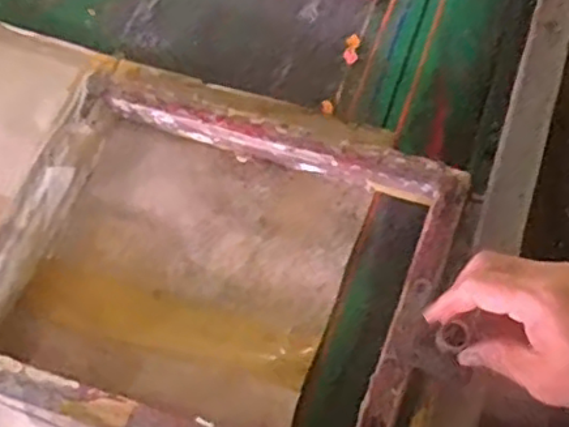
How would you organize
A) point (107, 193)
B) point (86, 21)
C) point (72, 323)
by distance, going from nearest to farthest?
point (72, 323) → point (107, 193) → point (86, 21)

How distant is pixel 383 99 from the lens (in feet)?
2.163

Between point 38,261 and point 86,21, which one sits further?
point 86,21

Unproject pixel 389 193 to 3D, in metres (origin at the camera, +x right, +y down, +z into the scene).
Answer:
(0.088, -0.016, 0.607)

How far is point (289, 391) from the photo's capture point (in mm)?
539

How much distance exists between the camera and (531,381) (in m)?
0.456

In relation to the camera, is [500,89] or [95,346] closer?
[95,346]

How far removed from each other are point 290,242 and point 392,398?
0.161m

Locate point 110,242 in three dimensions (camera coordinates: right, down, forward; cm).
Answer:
(-14.0, 2.4, 63.0)

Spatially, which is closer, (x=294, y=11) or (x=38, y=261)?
(x=38, y=261)

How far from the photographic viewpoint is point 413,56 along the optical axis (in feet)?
2.206

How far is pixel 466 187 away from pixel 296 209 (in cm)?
14.0

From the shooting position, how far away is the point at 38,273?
2.039 feet

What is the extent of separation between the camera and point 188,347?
22.51 inches

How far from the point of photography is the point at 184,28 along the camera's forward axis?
0.726 meters

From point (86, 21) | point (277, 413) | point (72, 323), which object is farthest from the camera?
point (86, 21)

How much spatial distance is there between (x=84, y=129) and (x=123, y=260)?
109mm

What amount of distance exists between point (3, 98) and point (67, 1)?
0.128 metres

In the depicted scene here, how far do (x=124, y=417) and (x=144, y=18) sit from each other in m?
0.396

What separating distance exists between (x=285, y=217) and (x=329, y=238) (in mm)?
42

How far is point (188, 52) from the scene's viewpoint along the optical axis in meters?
0.711

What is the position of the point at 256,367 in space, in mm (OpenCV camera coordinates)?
(-20, 114, 553)

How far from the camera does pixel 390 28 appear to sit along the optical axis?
2.260ft
